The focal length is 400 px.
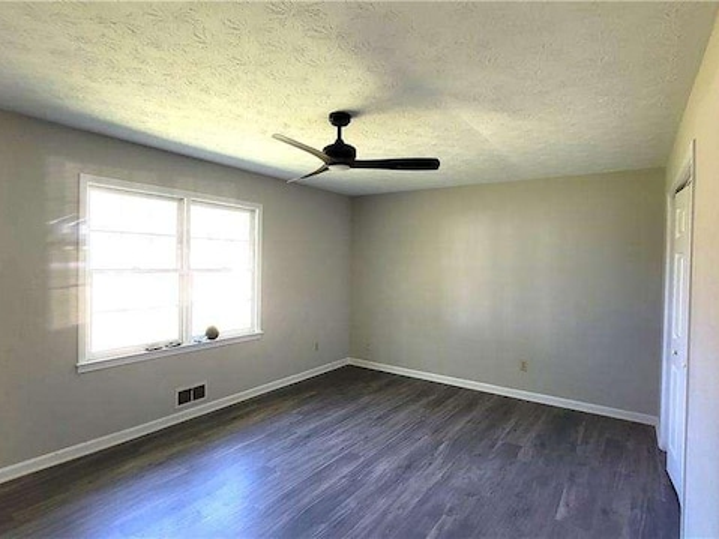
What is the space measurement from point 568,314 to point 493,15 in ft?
11.9

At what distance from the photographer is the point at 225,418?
3.85 metres

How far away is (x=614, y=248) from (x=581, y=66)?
9.04 ft

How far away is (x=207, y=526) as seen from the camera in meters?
2.29

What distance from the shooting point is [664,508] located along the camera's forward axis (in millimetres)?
2572

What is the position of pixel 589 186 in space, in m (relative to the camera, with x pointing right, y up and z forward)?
(2.41, 0.87, 4.31)

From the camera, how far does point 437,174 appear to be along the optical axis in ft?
14.6

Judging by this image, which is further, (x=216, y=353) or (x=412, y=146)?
(x=216, y=353)

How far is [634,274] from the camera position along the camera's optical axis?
4082 mm

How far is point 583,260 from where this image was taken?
434cm

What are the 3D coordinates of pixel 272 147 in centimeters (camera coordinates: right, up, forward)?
(-75, 104, 342)

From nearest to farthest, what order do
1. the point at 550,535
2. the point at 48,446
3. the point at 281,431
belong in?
the point at 550,535 < the point at 48,446 < the point at 281,431

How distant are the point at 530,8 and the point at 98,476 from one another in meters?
3.65

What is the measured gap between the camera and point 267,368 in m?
4.66

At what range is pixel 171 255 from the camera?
12.2ft

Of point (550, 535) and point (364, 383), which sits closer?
point (550, 535)

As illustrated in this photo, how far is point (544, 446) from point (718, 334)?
7.47ft

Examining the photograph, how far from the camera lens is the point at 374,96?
2.37 metres

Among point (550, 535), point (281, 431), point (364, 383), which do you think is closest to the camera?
point (550, 535)

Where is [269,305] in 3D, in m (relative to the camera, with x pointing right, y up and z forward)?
(-1.06, -0.42, 4.67)

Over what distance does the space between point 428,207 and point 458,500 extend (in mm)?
3557

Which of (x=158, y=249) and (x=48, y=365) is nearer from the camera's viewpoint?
(x=48, y=365)

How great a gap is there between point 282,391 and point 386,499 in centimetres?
236
